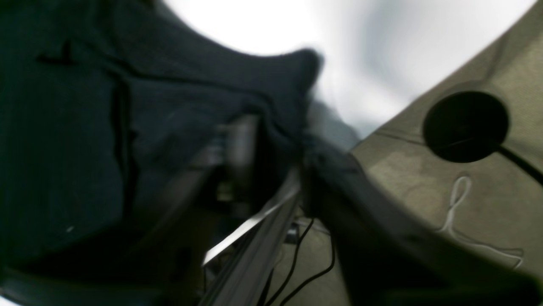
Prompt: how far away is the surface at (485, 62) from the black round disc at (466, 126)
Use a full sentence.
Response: Measured point to point, the black round disc at (466, 126) and the surface at (485, 62) are 17.5cm apart.

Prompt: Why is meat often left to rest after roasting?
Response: So it keeps more of its juices

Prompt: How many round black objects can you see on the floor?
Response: There is one round black object on the floor.

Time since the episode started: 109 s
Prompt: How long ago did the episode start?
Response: 109 s ago

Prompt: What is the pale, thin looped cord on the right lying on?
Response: The greyish-brown floor

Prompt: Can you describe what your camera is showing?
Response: A dark piece of fabric and a bright white area are in view above a greyish-brown floor with a round black object and some cables, with a blurry gripper in the foreground.

